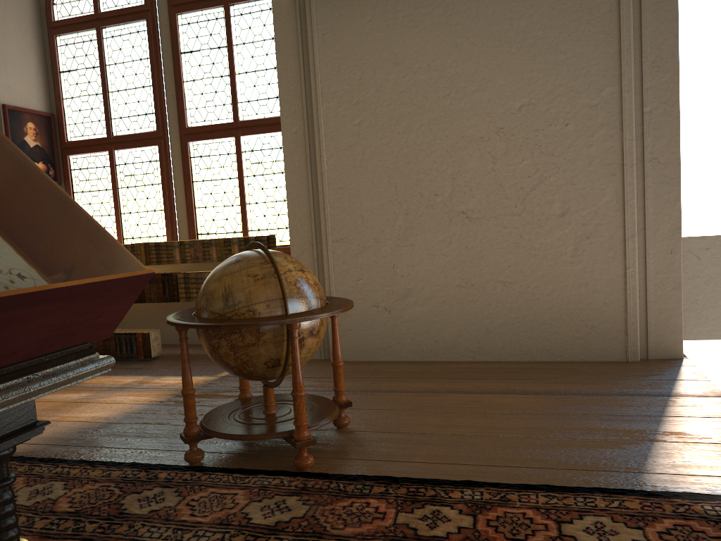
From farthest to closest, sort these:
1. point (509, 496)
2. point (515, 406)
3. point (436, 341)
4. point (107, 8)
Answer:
point (107, 8) → point (436, 341) → point (515, 406) → point (509, 496)

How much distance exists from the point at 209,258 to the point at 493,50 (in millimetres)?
4059

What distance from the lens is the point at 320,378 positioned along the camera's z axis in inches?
246

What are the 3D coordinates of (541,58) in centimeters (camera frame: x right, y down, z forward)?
(176, -217, 606)

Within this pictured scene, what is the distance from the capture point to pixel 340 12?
655 cm

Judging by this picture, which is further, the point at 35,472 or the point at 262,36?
the point at 262,36

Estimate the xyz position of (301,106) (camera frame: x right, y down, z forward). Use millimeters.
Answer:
(-648, -1948, 6876)

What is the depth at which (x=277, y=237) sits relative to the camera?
26.6 feet

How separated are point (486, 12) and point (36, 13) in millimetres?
6319

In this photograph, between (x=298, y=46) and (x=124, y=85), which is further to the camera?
(x=124, y=85)

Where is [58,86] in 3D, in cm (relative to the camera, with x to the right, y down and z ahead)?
(-420, -274, 869)

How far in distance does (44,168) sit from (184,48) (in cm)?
259

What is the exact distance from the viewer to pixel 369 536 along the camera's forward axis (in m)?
3.01

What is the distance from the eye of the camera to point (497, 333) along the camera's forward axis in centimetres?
647

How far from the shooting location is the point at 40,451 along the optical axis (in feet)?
15.1

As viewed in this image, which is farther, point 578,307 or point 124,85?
point 124,85

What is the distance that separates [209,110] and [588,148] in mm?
4791

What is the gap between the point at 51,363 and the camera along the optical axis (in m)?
1.67

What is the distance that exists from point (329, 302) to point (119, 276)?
8.92 feet

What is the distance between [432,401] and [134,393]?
2971mm

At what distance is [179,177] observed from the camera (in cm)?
841

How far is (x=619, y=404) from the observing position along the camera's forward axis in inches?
190

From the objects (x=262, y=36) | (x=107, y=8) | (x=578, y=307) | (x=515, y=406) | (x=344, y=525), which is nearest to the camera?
(x=344, y=525)
